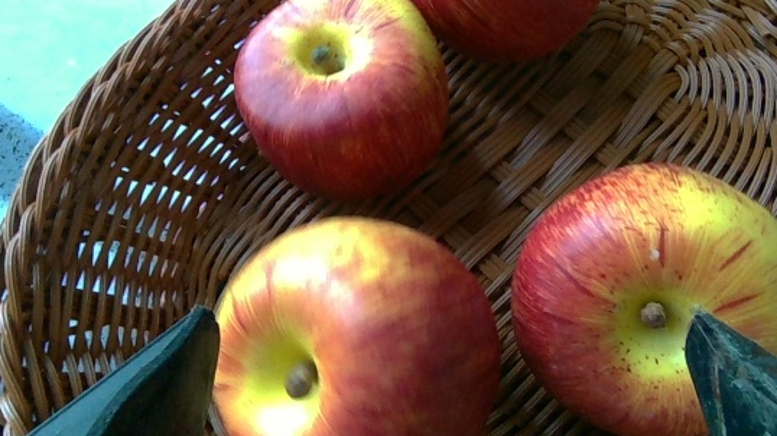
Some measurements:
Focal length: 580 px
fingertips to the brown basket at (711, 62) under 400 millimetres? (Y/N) Y.
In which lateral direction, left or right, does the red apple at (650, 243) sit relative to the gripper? Looks like right.
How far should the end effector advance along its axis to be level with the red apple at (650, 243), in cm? The red apple at (650, 243): 3.6 centimetres.
